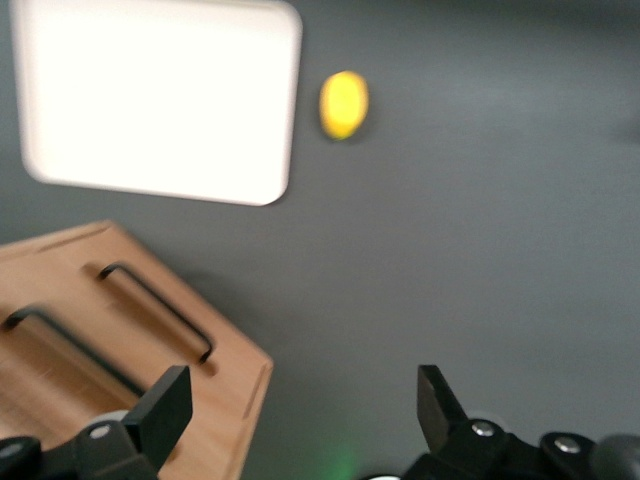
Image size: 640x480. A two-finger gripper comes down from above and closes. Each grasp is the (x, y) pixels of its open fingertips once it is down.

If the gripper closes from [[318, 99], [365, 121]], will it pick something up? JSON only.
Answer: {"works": true}

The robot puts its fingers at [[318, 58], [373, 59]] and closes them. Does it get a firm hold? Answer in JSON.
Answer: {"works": false, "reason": "misses"}

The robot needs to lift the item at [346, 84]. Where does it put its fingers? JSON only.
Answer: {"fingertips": [[318, 108], [370, 107]]}

